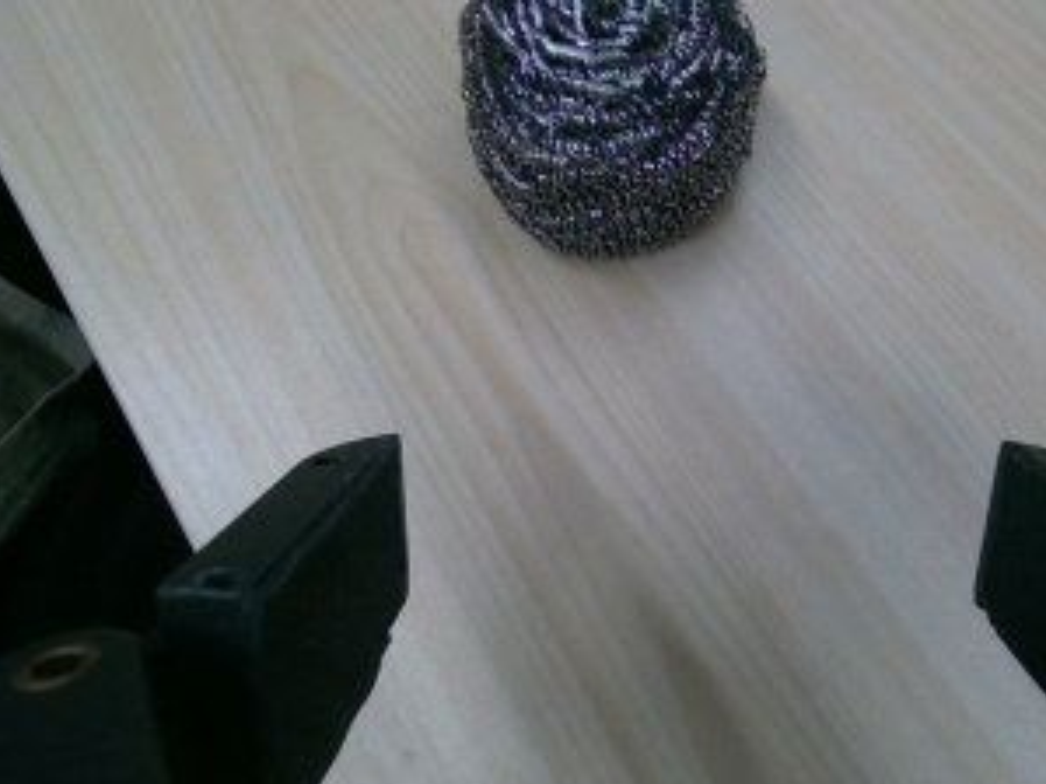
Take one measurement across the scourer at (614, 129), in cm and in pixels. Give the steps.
Physical span ≈ 5.4 cm
Endpoints: (470, 129), (753, 129)
Span in the image = 753 − 470 = 283 px
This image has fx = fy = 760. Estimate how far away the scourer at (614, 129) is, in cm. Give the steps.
Depth = focal length × physical span ÷ span in the image = 760 × 5.4 ÷ 283 = 14.5 cm
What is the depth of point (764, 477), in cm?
15.3
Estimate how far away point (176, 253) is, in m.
0.167
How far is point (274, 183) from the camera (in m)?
0.172
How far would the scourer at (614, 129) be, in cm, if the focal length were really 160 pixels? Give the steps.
Depth = focal length × physical span ÷ span in the image = 160 × 5.4 ÷ 283 = 3.1 cm
